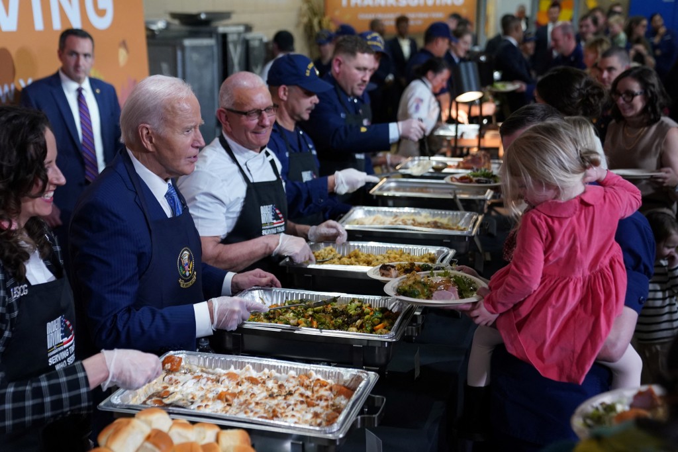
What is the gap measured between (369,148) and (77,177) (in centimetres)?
174

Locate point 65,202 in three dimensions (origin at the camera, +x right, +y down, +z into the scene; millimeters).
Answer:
(-1597, -139, 3865)

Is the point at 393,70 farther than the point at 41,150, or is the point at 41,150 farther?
the point at 393,70

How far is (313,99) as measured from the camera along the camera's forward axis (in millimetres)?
3285

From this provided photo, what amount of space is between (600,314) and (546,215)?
0.32 metres

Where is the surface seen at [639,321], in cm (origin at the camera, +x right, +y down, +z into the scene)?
(135, 43, 296)

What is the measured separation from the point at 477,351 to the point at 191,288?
93 centimetres

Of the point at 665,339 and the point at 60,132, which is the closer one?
the point at 665,339

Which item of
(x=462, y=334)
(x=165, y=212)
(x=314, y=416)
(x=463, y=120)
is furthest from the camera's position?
(x=463, y=120)

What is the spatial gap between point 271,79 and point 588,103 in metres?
1.50

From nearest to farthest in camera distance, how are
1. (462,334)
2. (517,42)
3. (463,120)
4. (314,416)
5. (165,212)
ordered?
(314,416) < (165,212) < (462,334) < (463,120) < (517,42)

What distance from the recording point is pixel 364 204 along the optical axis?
166 inches

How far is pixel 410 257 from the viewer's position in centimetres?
283

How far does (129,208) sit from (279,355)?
0.62 m

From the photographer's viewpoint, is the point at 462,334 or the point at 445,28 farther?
the point at 445,28

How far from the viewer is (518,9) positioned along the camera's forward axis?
12961mm

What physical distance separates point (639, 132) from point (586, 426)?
112 inches

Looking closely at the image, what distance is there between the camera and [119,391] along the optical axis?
1572mm

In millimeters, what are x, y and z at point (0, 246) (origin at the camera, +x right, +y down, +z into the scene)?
(-791, 48, 1548)

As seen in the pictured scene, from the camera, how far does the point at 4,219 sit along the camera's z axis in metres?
1.60

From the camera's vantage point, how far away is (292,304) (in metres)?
2.24

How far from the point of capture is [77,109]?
3.93 m

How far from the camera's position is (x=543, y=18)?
1412cm
